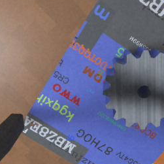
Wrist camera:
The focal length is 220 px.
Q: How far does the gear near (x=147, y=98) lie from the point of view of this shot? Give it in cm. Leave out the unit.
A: 13.4
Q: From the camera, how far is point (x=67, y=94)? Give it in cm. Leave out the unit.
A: 16.4
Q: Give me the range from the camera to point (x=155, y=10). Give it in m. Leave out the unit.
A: 0.144
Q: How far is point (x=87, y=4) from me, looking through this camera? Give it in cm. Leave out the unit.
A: 15.6
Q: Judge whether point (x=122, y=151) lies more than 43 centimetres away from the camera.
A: nope
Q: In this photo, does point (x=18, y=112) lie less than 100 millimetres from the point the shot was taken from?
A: nope
